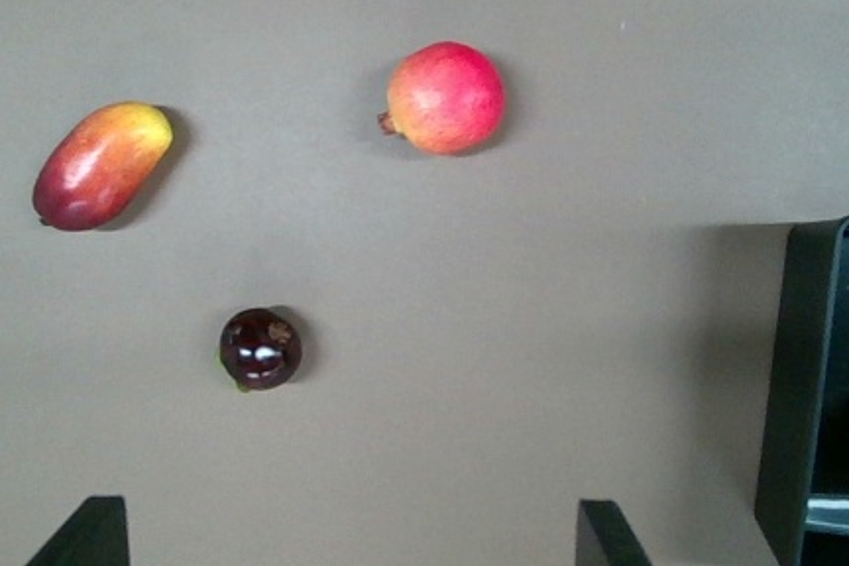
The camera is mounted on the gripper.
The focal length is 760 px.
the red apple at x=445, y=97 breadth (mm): 77
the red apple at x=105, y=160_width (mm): 64
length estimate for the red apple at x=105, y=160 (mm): 117
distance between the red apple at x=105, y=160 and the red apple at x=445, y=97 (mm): 252
